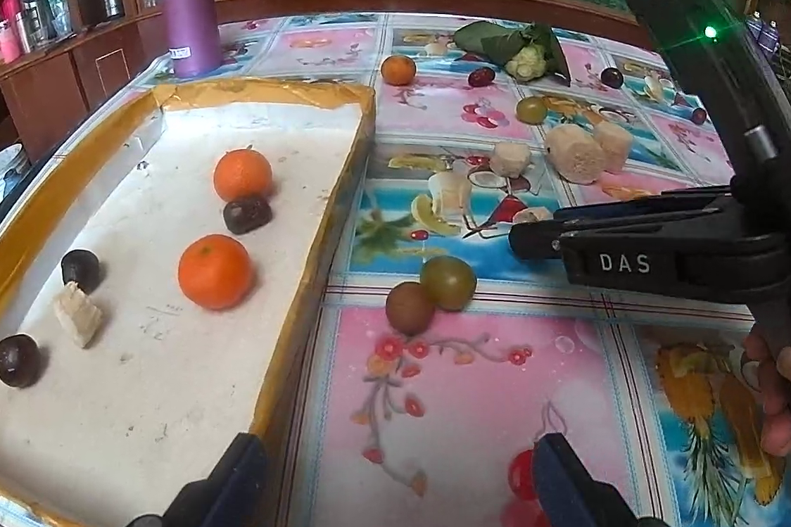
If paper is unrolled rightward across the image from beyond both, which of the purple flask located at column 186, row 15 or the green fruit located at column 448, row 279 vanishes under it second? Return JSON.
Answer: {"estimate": "the green fruit"}
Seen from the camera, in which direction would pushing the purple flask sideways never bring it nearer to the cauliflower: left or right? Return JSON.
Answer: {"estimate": "left"}
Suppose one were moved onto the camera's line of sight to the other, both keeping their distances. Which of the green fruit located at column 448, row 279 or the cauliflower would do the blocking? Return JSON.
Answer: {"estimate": "the green fruit"}
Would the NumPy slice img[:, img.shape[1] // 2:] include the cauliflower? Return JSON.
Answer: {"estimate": "yes"}
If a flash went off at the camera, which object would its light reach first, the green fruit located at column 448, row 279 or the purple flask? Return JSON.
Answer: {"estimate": "the green fruit"}
